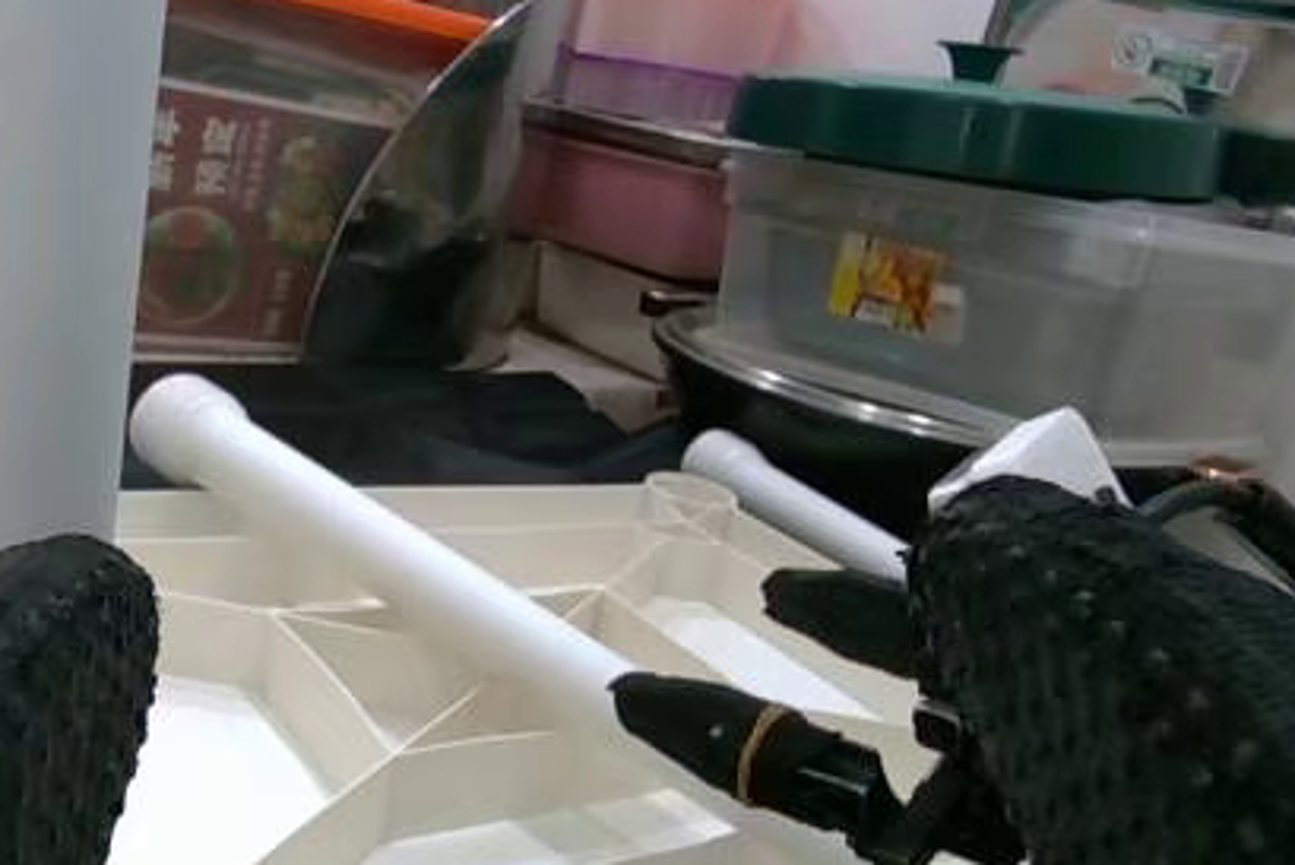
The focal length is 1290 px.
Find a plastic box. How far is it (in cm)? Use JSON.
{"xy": [992, 299], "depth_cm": 80.7}
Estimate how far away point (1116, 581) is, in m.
0.080
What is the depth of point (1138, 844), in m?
0.074
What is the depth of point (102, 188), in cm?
19.1
